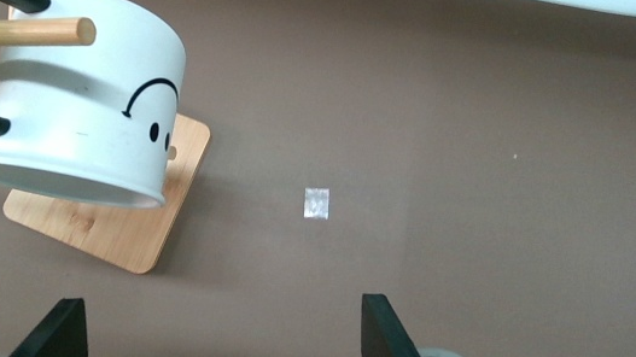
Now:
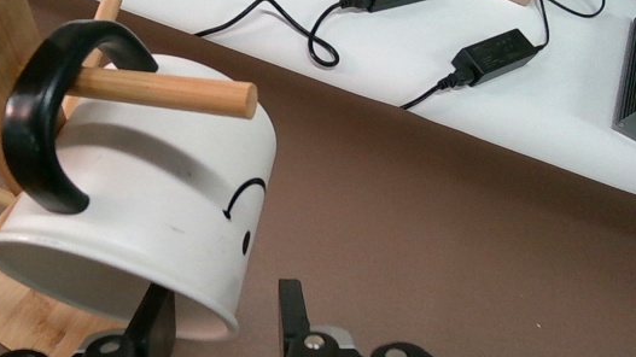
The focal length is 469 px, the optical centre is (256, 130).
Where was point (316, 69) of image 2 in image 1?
out of view
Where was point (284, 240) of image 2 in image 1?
[269, 116]
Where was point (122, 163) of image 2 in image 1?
[31, 89]
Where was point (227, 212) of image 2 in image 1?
[127, 113]
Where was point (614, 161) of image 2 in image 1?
out of view
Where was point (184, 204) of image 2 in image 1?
[84, 112]
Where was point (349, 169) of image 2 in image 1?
[325, 40]
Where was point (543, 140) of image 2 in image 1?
out of view
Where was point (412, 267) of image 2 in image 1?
[391, 121]
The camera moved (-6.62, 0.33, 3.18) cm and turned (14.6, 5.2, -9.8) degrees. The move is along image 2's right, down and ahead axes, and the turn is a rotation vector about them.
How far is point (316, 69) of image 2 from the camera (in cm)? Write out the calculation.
In image 1: out of view, so can't triangulate
Depth by eye ≈ 57.9 cm
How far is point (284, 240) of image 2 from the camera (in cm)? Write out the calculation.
In image 1: (269, 116)
Lens distortion: small
With the camera's turn undone = (269, 116) rotated by (-14.6, -5.2, 9.8) degrees = (218, 236)
Disparity in x = 218 - 284 = -66 px
Pixels from centre = 218 - 256 = -38 px
Depth = (focal length × move right - pixels from centre × move ahead) / disparity = (469 × (-6.62) - (-38) × 3.18) / (-66) = (-3104.78 - (-120.84)) / (-66) = -2983.94 / (-66) = 45.2 cm
